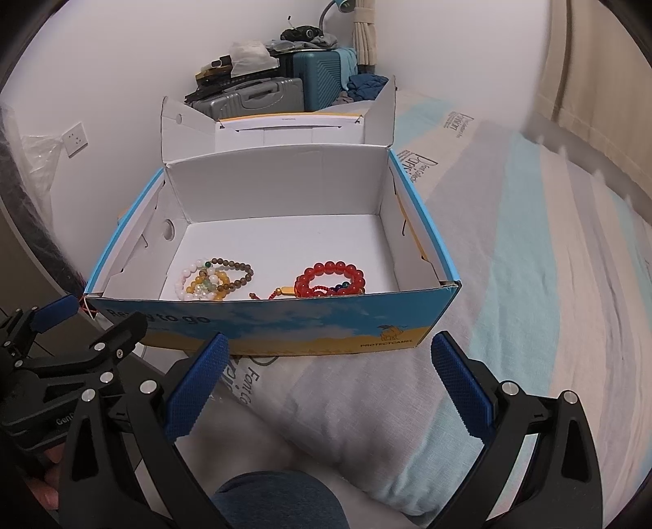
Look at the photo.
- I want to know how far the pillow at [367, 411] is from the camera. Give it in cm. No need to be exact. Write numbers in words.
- Twenty-two centimetres
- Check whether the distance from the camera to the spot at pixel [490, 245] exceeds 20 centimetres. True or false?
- True
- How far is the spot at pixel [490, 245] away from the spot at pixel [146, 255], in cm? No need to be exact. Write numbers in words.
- Fifty-three centimetres
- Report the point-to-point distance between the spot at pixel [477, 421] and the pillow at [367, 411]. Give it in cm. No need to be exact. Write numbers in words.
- Eighteen centimetres
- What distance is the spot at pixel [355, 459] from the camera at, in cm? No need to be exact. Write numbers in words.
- Nineteen centimetres
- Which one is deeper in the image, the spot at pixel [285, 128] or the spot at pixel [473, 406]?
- The spot at pixel [285, 128]
